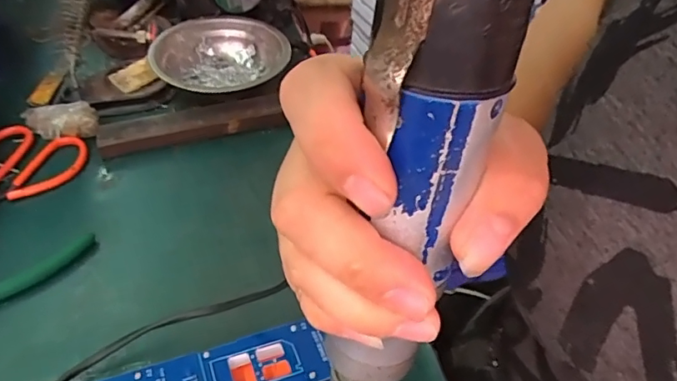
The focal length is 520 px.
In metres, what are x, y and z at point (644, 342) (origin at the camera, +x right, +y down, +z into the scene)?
(0.096, 0.048, 0.173)

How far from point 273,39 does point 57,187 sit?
25.1 cm

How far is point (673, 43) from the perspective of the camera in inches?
7.69

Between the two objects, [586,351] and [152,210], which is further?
[152,210]

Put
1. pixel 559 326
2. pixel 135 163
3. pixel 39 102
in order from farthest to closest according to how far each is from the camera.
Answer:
pixel 39 102 → pixel 135 163 → pixel 559 326

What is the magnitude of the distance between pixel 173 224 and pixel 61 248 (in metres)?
0.080

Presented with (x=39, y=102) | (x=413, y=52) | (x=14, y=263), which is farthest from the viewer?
(x=39, y=102)

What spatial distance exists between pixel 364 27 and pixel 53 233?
49.2 centimetres

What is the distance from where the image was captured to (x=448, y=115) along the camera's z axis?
13.0cm

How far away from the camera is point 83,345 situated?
29.8 centimetres

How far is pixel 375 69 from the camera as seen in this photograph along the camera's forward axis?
12.8 centimetres

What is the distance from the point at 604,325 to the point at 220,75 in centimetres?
41.7

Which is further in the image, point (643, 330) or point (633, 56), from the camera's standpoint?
point (633, 56)

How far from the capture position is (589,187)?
200mm

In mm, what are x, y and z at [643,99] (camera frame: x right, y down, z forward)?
(108, -32, 198)

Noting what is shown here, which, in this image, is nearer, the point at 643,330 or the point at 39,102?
the point at 643,330

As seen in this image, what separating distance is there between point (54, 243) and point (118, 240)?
46mm

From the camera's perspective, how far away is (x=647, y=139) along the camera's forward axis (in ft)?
0.629

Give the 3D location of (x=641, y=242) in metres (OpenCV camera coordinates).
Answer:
(0.099, 0.017, 0.182)

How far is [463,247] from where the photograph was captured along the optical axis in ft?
0.499

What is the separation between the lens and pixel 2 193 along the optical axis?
381 millimetres

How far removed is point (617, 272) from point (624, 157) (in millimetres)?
41

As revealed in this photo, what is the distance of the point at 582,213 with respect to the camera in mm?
196
